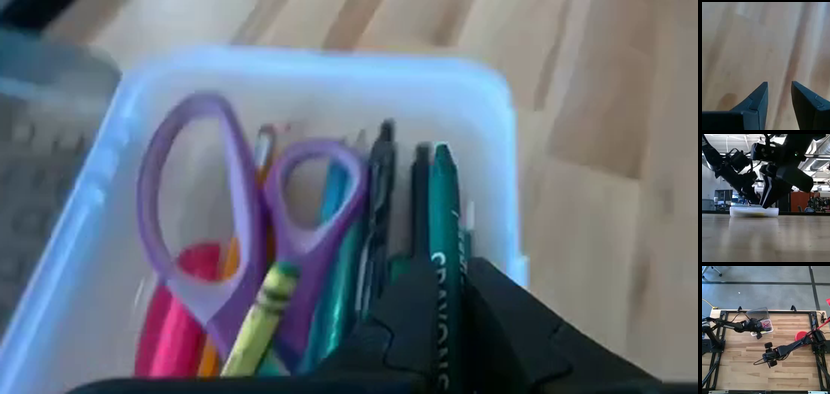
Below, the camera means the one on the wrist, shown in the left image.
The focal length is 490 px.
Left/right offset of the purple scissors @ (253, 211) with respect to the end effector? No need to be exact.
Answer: Left by 63 mm.
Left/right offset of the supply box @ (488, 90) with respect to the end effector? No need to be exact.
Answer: Right by 23 mm.
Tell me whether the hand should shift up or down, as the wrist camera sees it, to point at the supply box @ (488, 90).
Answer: Up.
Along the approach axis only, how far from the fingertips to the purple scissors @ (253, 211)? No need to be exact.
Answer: Approximately 53 mm.
